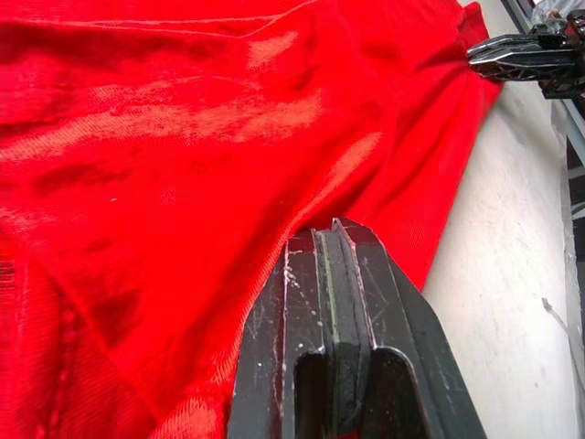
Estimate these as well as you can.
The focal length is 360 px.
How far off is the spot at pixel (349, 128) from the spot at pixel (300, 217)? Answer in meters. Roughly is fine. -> I'd say 0.05 meters.
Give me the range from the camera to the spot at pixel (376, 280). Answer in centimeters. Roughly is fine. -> It's roughly 7 centimeters from the lens.
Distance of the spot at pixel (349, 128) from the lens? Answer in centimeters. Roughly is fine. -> Around 13 centimeters.
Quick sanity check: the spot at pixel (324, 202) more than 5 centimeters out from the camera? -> Yes
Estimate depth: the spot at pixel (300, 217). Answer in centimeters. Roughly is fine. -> Close to 10 centimeters.
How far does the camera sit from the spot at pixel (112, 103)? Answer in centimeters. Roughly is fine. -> 9 centimeters.
